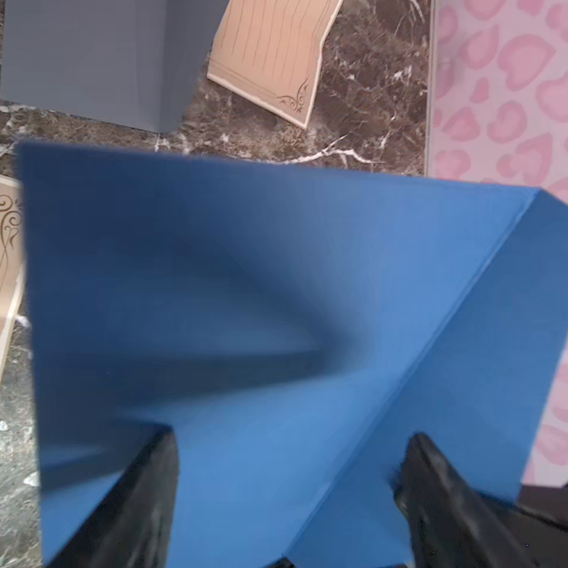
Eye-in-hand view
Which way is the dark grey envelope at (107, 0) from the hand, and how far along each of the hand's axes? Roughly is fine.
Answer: Shift 0.14 m to the left, 0.10 m up and 0.28 m forward.
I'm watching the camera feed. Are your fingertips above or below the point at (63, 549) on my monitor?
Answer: In the photo, the fingertips are above the point at (63, 549).
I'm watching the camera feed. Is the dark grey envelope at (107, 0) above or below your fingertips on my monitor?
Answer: In the image, the dark grey envelope at (107, 0) is above the fingertips.
